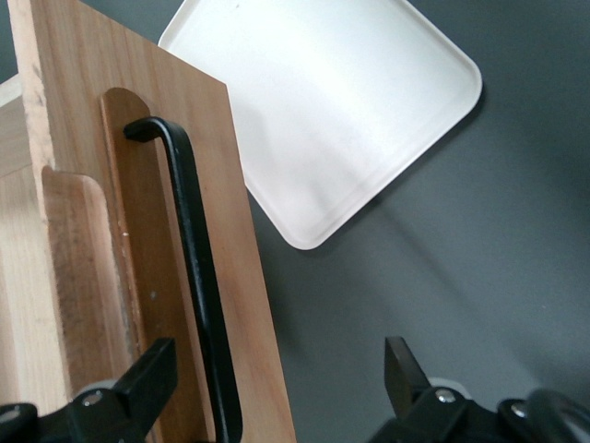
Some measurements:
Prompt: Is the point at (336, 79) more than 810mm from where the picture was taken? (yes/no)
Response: No.

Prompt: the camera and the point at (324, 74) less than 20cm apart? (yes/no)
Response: No.

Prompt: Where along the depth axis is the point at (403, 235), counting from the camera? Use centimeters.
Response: The camera is separated from the point at (403, 235) by 38.2cm.

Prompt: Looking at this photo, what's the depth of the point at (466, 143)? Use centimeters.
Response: Measured from the camera, the point at (466, 143) is 35.3cm away.

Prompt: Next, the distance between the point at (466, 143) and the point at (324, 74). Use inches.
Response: Between the point at (466, 143) and the point at (324, 74), the distance is 7.0in.

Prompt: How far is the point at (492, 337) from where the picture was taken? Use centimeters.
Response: The camera sees the point at (492, 337) at a depth of 34.8cm.

